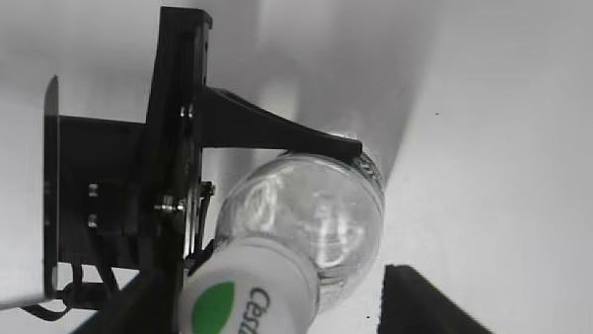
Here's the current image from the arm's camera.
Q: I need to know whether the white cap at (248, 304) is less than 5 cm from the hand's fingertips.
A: Yes.
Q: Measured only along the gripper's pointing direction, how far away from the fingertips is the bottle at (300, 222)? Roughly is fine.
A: About 0.03 m.
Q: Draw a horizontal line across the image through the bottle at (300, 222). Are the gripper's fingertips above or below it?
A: Below.
